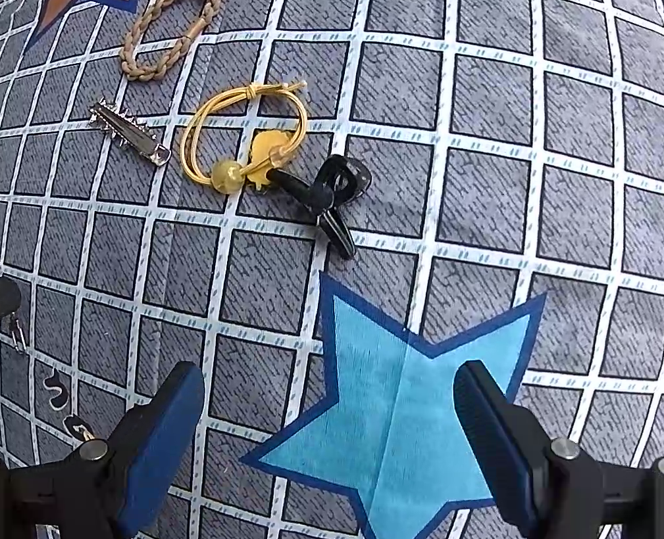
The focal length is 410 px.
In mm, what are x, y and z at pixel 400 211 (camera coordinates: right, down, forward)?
(26, -22, 152)

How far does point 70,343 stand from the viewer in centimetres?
17.9

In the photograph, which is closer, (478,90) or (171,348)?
(478,90)

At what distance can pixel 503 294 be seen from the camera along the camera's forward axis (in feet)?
0.480

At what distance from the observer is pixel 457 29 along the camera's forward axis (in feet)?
0.486

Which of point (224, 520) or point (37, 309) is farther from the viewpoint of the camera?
point (37, 309)

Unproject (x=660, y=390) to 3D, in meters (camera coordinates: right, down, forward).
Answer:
(0.148, 0.055, 0.132)

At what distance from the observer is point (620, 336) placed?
13.7 cm

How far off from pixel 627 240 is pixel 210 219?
0.177 metres

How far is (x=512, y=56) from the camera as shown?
144 millimetres

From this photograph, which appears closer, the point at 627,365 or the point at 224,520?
the point at 627,365

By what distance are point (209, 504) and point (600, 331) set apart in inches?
7.53

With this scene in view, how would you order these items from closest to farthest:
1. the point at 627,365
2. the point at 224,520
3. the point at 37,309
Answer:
the point at 627,365 < the point at 224,520 < the point at 37,309

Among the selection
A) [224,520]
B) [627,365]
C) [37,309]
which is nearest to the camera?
[627,365]

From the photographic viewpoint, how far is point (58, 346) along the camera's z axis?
7.13 inches

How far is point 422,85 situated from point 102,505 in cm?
17.2

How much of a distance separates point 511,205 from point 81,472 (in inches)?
6.30

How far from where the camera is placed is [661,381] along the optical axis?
0.132m

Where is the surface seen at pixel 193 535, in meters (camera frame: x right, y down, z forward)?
(-0.070, 0.136, 0.165)

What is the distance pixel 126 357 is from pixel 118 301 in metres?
0.027

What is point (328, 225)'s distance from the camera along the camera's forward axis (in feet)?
0.466

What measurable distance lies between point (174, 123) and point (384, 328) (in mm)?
130

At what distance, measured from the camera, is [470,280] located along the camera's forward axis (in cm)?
14.8
